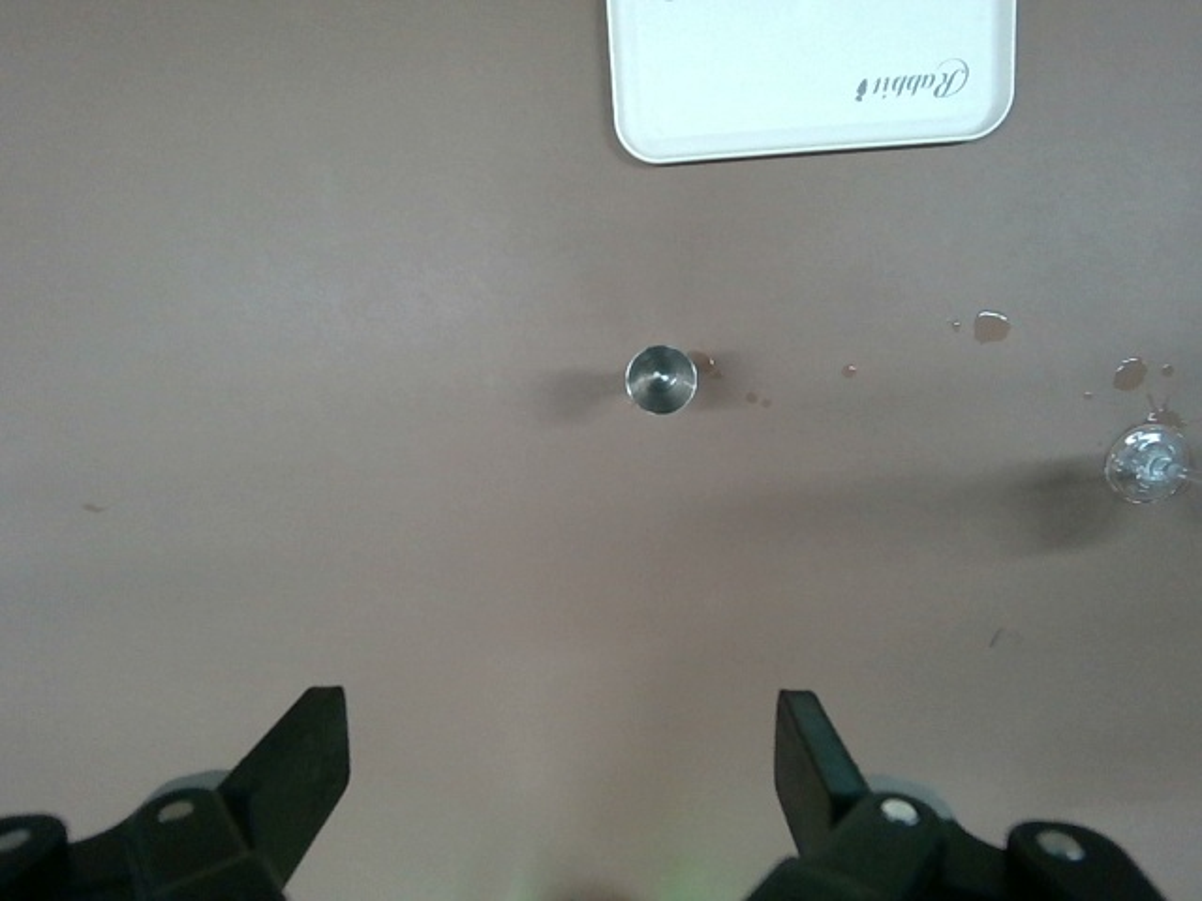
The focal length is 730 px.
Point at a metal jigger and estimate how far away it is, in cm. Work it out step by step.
Pixel: (662, 374)
Edges: (626, 380), (697, 380)
Apparent size = 697 - 626 = 71 px
True size ≈ 5.9 cm
Depth = focal length × true size / apparent size = 730 × 5.9 / 71 = 60.7 cm
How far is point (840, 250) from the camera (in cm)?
58.7
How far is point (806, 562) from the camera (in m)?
0.63
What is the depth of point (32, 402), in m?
0.62
